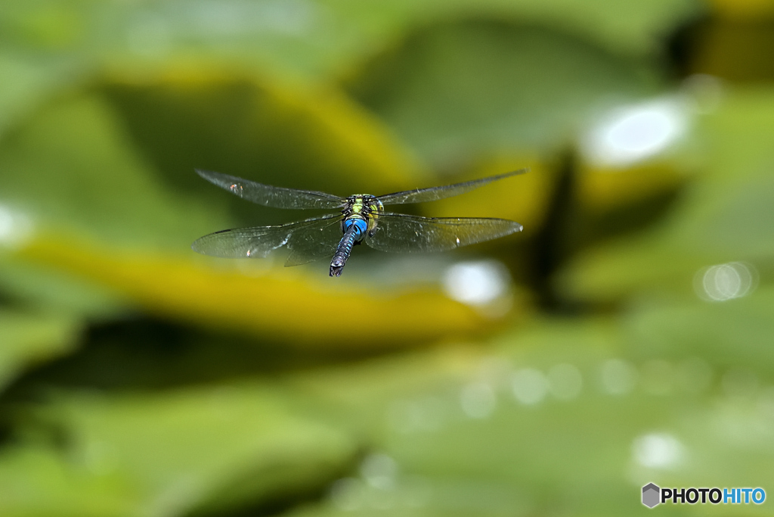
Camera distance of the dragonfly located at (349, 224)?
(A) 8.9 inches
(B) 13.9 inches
(B)
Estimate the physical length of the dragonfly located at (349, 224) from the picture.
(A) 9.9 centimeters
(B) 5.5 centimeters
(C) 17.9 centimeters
(A)
